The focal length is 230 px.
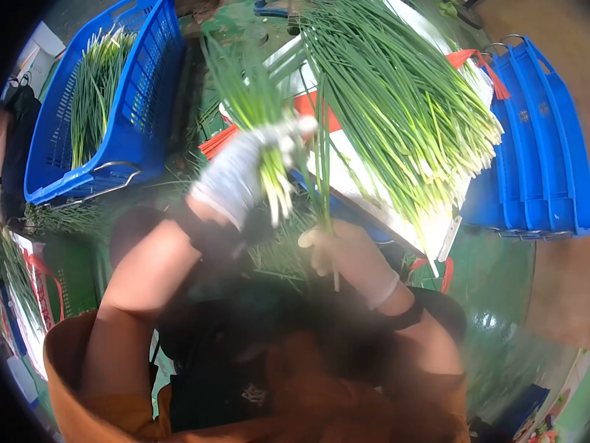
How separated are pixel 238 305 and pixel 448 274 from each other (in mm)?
786

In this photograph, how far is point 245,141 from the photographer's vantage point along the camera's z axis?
21.2 cm

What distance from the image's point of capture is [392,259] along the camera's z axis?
68.2 cm

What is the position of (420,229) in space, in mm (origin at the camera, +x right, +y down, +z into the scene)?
(206, 14, 334)

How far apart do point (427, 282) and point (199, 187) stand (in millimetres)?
807

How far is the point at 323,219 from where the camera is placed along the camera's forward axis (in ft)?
0.90

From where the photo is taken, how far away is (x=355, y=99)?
0.34m

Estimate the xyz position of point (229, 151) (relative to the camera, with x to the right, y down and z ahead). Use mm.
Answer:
(-66, -68, 210)

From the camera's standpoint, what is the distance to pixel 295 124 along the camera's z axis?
23.3 cm

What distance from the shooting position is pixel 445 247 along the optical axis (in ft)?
1.02

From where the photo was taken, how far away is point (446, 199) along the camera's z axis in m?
0.34

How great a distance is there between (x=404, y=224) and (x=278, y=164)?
0.730 feet

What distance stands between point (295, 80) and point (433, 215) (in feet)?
1.15

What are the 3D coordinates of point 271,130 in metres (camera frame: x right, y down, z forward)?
(-0.026, -0.095, 0.223)

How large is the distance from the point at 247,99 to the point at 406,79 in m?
0.28

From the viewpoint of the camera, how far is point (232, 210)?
217 millimetres

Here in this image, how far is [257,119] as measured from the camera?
24.4 cm
